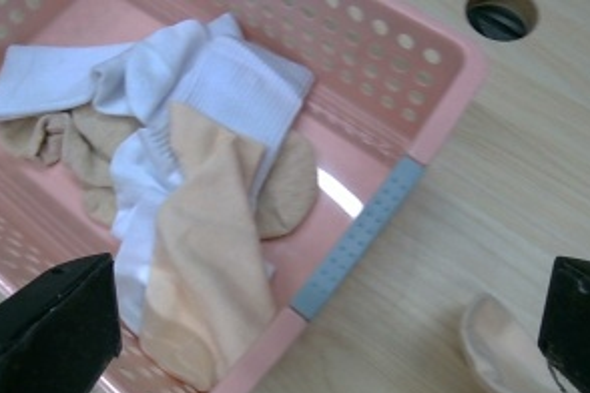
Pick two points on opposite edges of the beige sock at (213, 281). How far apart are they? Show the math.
Actual size ≈ 13.2 cm
Endpoints: (199, 387), (233, 133)
Size in pixels = √((233 − 199)² + (387 − 133)²) = 256 px
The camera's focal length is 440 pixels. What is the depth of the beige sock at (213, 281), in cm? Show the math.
Depth = focal length × actual size / size in pixels = 440 × 13.2 / 256 = 22.7 cm
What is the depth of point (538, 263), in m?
0.247
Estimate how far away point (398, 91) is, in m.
0.243
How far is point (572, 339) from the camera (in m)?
0.079
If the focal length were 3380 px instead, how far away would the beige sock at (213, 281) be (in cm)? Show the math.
Depth = focal length × actual size / size in pixels = 3380 × 13.2 / 256 = 174.3 cm
